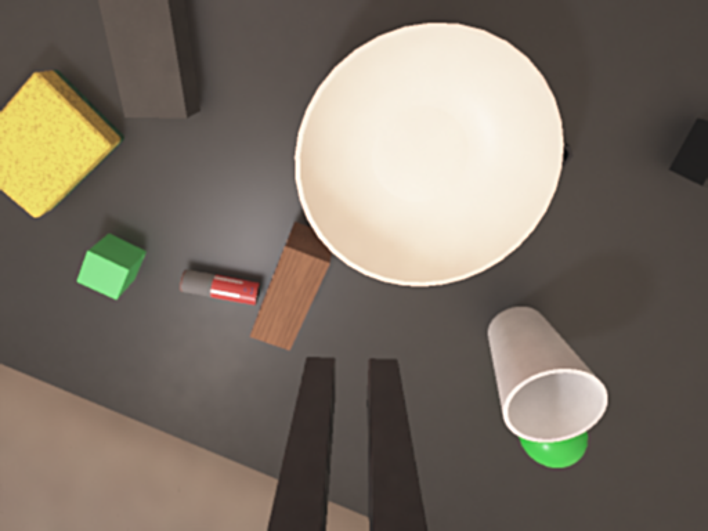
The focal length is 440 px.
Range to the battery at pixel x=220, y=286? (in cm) 40.7 cm
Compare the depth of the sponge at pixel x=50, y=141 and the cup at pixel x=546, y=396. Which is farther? the cup
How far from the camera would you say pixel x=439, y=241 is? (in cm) 37.9 cm
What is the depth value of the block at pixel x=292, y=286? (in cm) 36.8 cm
